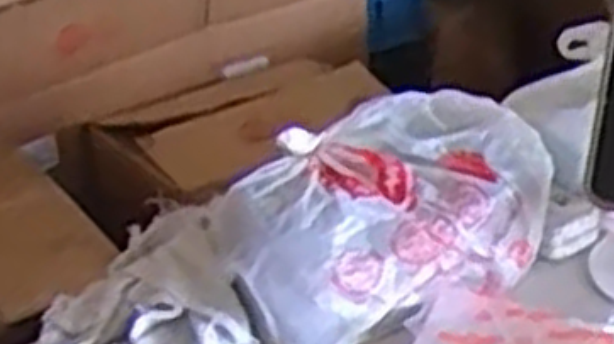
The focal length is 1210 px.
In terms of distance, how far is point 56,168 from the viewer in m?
1.854

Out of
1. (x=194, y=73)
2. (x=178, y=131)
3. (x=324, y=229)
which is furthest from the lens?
(x=194, y=73)

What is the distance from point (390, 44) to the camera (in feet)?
7.732

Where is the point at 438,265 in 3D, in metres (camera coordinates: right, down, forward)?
(0.069, 0.049, 0.635)

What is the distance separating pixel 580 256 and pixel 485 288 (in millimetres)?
78

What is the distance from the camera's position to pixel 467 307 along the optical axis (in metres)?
0.638

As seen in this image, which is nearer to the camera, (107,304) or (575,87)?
(107,304)

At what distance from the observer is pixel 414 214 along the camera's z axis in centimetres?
63.0

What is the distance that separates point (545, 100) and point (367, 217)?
0.191 m

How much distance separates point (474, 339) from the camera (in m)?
0.593

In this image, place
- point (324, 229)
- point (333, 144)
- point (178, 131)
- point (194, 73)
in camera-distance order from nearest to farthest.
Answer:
point (324, 229) < point (333, 144) < point (178, 131) < point (194, 73)

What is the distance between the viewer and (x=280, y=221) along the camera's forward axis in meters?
0.612

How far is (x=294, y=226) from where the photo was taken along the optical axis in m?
0.612

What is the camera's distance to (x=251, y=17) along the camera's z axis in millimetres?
2094

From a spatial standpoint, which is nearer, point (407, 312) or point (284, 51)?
point (407, 312)

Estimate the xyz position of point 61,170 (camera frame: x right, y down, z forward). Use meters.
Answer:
(-0.370, -0.003, 1.851)

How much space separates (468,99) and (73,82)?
3.928 ft

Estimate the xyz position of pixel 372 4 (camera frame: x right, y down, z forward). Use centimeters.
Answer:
(12.4, -31.8, 227.4)

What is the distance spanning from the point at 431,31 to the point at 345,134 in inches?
71.11

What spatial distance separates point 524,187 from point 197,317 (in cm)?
18.7

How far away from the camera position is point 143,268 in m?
0.693

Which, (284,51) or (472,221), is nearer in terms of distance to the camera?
(472,221)

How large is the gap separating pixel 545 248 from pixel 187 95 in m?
1.354
